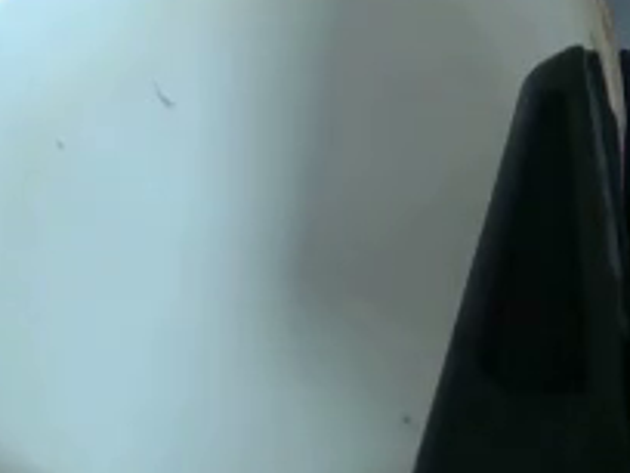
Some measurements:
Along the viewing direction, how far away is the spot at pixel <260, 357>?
around 0.179 m

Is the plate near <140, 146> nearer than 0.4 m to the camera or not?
yes

